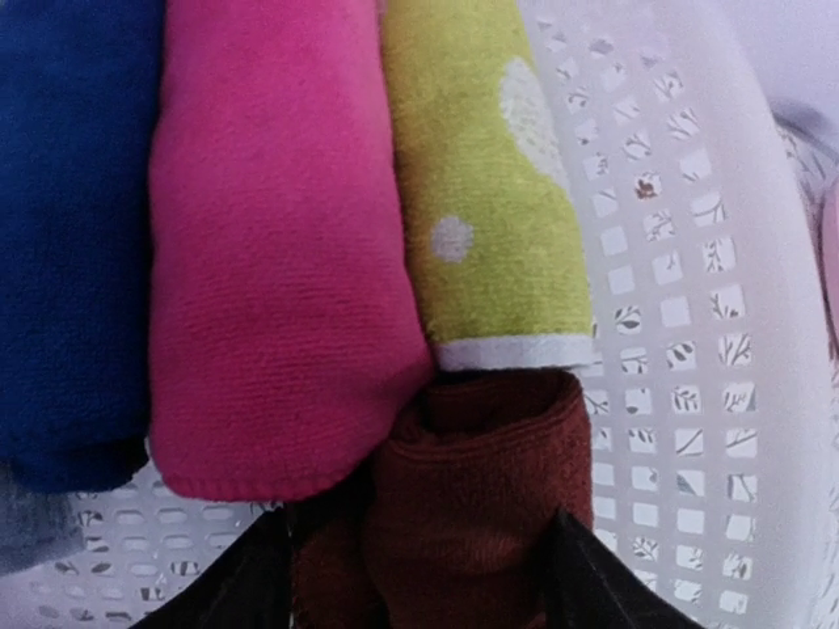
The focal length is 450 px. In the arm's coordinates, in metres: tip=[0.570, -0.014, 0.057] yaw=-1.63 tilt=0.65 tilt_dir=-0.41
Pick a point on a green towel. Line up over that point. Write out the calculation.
Green towel: at (496, 265)
Where the gripper would land: (416, 534)
Gap right in the picture ≈ 0.014 m
Gap up in the picture ≈ 0.059 m
Picture right, in the arm's axes = (cos(yaw), sin(yaw)) = (cos(-1.63), sin(-1.63)) = (-0.059, -0.998)
Picture up, in the arm's axes = (-sin(yaw), cos(yaw)) = (0.998, -0.059)
Move = gap right × picture right + gap up × picture up = 0.014 × (-0.059, -0.998) + 0.059 × (0.998, -0.059) = (0.058, -0.017) m
Target = tip + move = (0.570, -0.014) + (0.058, -0.017) = (0.628, -0.031) m
Length of the move = √(0.058² + (-0.017)²) = 0.060 m
Lined up before the move (within 0.02 m)? 0.060 ≥ 0.02, so no
